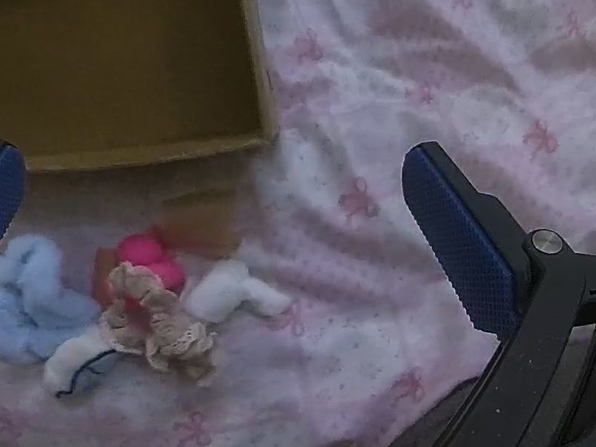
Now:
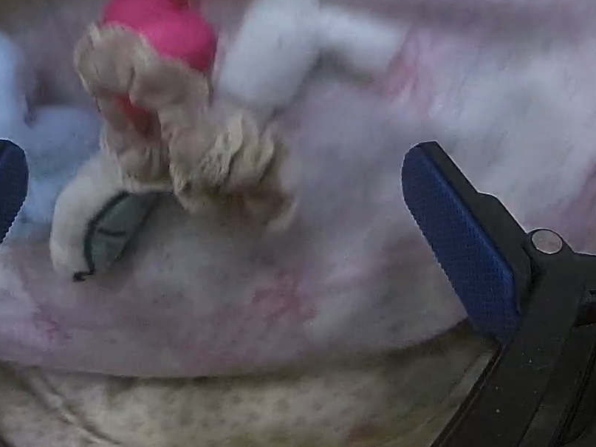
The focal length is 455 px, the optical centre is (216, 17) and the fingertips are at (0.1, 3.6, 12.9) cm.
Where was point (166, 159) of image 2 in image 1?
[145, 337]
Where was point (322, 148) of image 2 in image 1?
[234, 349]
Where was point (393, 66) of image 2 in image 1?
[283, 313]
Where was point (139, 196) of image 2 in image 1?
[119, 354]
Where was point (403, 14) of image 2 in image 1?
[295, 288]
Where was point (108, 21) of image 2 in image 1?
[121, 252]
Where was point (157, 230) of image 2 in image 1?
[116, 378]
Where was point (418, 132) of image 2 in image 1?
[291, 348]
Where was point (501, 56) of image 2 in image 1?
[348, 317]
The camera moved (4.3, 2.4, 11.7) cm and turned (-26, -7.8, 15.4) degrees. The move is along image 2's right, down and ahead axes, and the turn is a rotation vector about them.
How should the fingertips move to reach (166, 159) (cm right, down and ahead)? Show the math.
Same point in image 1: (145, 337)
Lens distortion: noticeable, but triangulation still works here
With the camera's turn undone = (145, 337) rotated by (26, 7.8, -15.4) degrees = (262, 90)
Shift in x = 262 - 166 = 96 px
Pixels from centre = 262 - 216 = 46 px
Depth = (focal length × move right - pixels from centre × move ahead) / shift = (455 × 4.3 - 46 × 11.7) / 96 = (1956.5 - 538.2) / 96 = 1418.3 / 96 = 14.8 cm
Right of the camera ≈ -1.7 cm
Down from the camera ≈ 4.8 cm
Offset = (right, down, depth) - fingertips = (-1.7, 4.8, 14.8) - (0.1, 3.6, 12.9) = (-1.8, 1.2, 1.9) cm
Would closing now pinch that exact spot? no
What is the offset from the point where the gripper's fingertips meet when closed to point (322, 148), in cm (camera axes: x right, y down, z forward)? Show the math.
Same point in image 1: (234, 349)
Lens distortion: too large to triangulate
Estimated depth ≈ 14.5 cm
Right of the camera ≈ 3.5 cm
Down from the camera ≈ 4.4 cm
Offset = (right, down, depth) - fingertips = (3.5, 4.4, 14.5) - (0.1, 3.6, 12.9) = (3.4, 0.8, 1.6) cm
Would closing now pinch that exact spot? maybe
